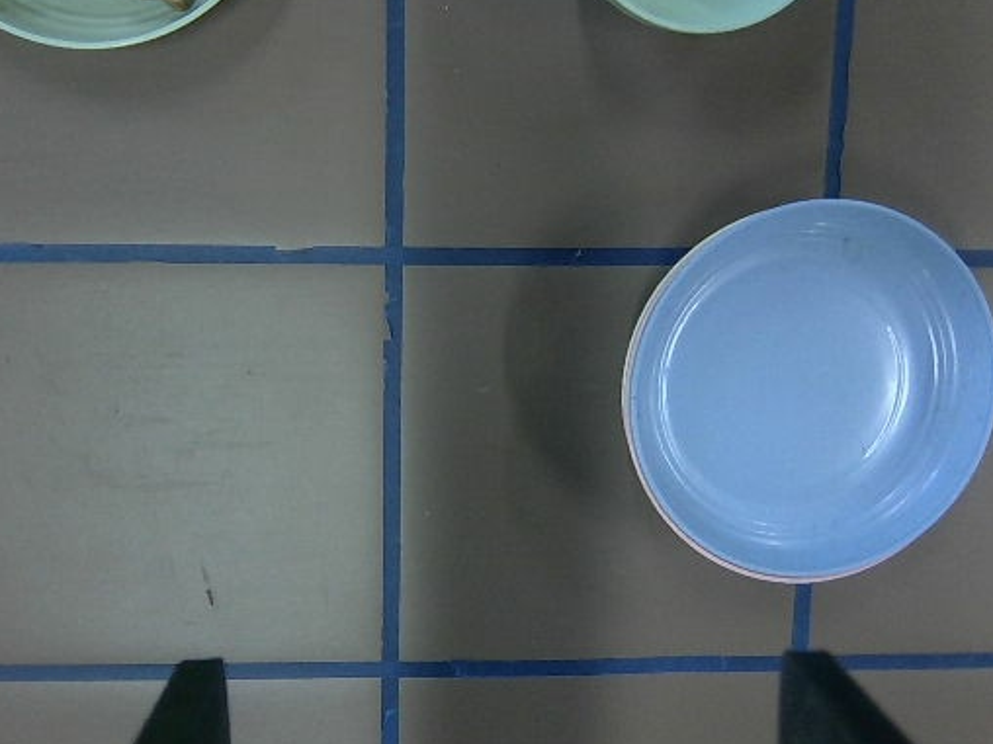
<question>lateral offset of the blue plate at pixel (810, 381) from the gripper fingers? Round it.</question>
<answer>Centering the tool tip on the blue plate at pixel (810, 381) calls for a sideways translation of 8 inches right.</answer>
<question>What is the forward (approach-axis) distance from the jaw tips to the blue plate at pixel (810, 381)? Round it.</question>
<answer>Counting only the direction the gripper points, the blue plate at pixel (810, 381) is ahead of the jaw tips by 14 inches.</answer>
